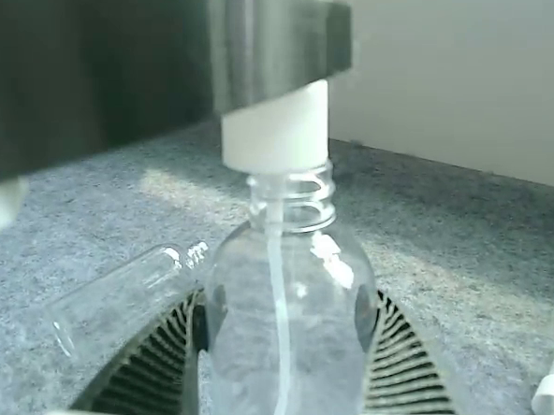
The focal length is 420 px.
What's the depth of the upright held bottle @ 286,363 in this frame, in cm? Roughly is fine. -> Around 11 cm.
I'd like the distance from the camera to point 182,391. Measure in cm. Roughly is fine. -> It's roughly 9 cm from the lens.
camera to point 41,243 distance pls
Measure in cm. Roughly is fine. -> Point 41,243 sits about 37 cm away.
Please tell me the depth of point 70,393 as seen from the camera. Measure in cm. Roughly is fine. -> 24 cm or so.
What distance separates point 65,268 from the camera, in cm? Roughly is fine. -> Somewhere near 34 cm.
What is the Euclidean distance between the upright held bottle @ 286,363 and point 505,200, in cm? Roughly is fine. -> Around 35 cm.
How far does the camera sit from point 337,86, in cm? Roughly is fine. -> 49 cm from the camera.
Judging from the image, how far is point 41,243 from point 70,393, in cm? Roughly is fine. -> Just about 17 cm.
